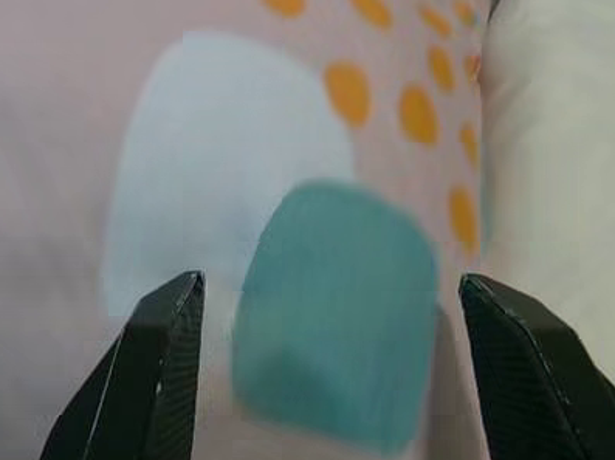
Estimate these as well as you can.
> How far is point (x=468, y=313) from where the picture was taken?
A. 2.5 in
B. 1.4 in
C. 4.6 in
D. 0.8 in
C. 4.6 in
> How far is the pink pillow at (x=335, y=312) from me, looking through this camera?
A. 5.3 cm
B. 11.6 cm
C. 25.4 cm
B. 11.6 cm
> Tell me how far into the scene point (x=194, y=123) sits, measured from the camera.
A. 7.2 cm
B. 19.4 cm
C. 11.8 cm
C. 11.8 cm
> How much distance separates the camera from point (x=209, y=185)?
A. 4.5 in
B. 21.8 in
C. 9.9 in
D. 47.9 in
A. 4.5 in
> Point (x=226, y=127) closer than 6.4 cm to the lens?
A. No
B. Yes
A. No
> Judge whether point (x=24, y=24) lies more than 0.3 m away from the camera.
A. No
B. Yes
A. No
